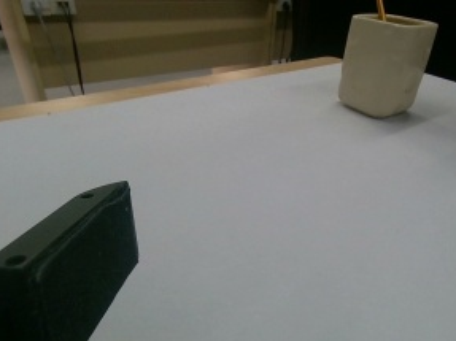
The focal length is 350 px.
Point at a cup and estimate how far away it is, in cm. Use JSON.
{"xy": [388, 49], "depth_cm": 38.2}
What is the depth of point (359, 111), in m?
0.44
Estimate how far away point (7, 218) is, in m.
0.23
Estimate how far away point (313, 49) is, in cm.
157.9
